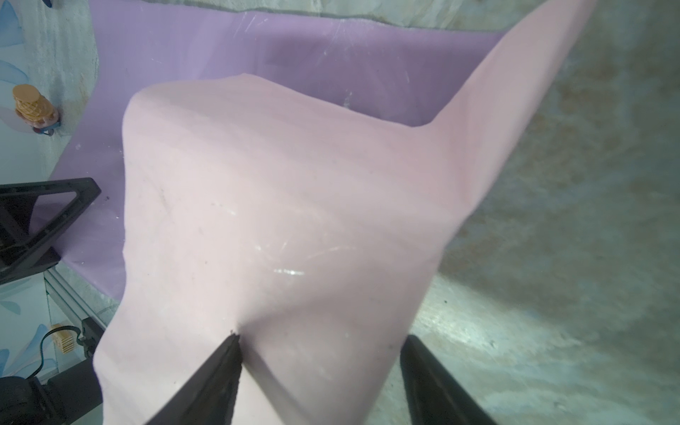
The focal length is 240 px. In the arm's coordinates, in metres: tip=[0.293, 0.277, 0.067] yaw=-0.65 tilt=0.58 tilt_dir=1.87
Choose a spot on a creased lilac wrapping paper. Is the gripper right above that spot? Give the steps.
Creased lilac wrapping paper: at (393, 73)
Spot straight below the gripper: (371, 289)
Error right in the picture ≈ 0.009 m
Error up in the picture ≈ 0.111 m
Picture right, in the arm's axes = (cos(yaw), sin(yaw)) = (cos(-0.65), sin(-0.65)) = (0.796, -0.605)
Picture up, in the arm's axes = (-sin(yaw), cos(yaw)) = (0.605, 0.796)
Move = error right × picture right + error up × picture up = 0.009 × (0.796, -0.605) + 0.111 × (0.605, 0.796) = (0.074, 0.083) m
Target = tip + move = (0.293, 0.277) + (0.074, 0.083) = (0.367, 0.360) m
Distance to move = √(0.074² + 0.083²) = 0.111 m
Lined up (within 0.02 m)? 0.111 ≥ 0.02, so no
